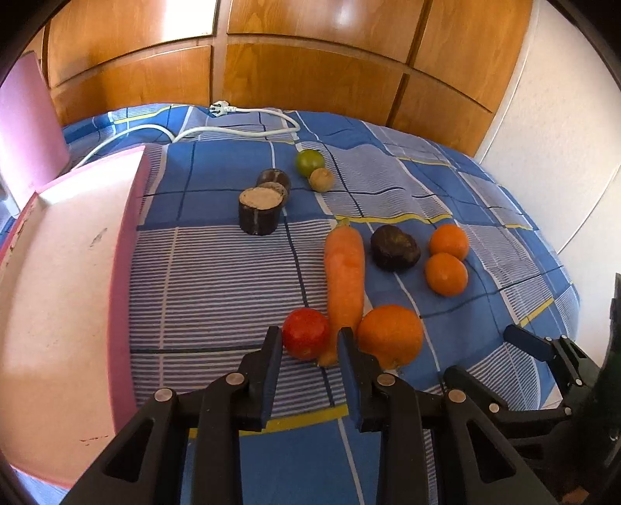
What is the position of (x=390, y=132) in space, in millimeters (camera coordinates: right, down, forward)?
(171, -284, 412)

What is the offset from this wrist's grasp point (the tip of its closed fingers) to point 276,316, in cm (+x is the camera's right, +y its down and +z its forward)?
(-1.9, -0.7, 1.0)

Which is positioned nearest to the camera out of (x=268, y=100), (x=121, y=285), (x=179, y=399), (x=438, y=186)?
(x=179, y=399)

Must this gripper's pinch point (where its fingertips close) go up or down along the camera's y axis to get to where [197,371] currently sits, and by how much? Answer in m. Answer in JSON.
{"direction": "down", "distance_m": 0.019}

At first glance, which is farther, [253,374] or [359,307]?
[359,307]

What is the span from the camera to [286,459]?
0.090 meters

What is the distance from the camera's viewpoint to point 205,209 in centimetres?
18.8

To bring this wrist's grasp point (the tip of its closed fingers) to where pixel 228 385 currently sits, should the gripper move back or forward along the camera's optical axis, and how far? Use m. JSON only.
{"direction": "back", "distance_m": 0.059}

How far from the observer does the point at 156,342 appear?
113mm

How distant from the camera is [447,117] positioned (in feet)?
1.465

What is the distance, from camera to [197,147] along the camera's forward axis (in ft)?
0.756

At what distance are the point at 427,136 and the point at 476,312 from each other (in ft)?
1.736

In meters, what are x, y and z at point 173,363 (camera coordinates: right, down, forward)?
(-0.074, 0.051, 0.108)

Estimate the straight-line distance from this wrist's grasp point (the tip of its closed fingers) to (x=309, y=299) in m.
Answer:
0.027

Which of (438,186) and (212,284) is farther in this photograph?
(438,186)

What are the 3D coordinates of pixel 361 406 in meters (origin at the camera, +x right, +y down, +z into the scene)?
(0.017, 0.044, 0.066)

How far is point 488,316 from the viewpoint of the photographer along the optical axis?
0.166 metres

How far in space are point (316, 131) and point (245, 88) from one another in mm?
170

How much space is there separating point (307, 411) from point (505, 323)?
199mm

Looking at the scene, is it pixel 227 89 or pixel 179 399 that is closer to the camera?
pixel 179 399

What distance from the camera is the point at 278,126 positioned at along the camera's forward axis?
12.48 inches

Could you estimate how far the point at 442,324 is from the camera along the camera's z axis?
0.509ft

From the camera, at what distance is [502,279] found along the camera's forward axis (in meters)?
0.202

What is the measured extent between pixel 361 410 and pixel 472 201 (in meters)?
0.389

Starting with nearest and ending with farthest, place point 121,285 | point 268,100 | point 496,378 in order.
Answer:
1. point 121,285
2. point 496,378
3. point 268,100

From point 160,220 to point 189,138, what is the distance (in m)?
0.142

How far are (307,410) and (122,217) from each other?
6.57 inches
